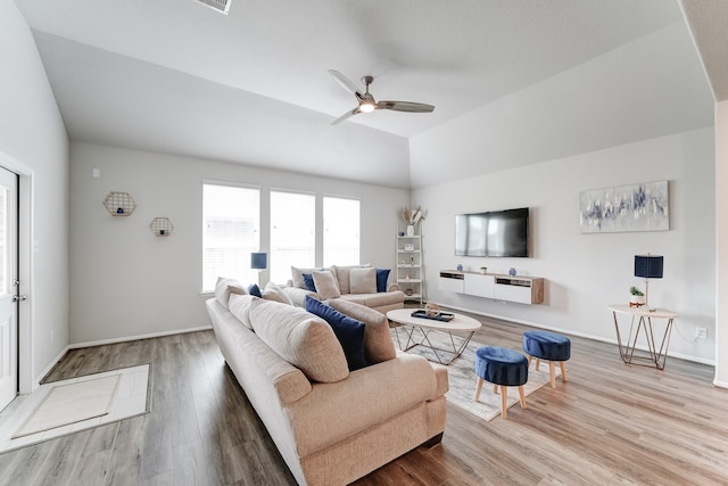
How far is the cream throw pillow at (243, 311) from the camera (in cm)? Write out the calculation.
Endpoints: (255, 296), (245, 327)
True size ≈ 26.8 cm
Size in pixels = √((255 − 245)² + (327 − 296)²) = 33 px
Focal length ≈ 290 px
Distance from the camera = focal length × true size ÷ size in pixels = 290 × 26.8 ÷ 33 = 235.5 cm
